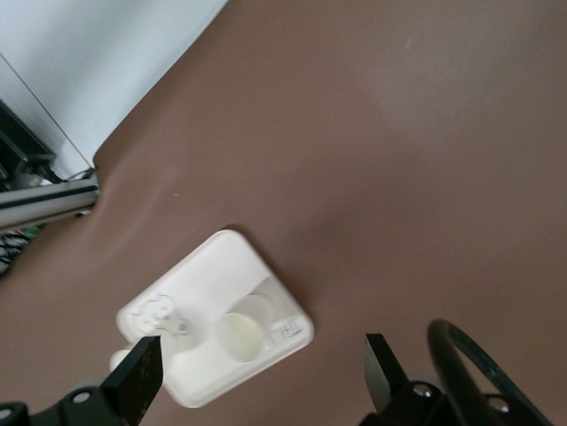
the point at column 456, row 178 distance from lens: 43 centimetres
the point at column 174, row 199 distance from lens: 54 centimetres
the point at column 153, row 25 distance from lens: 49 centimetres
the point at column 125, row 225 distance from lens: 58 centimetres
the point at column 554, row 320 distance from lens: 43 centimetres
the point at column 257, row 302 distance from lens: 51 centimetres
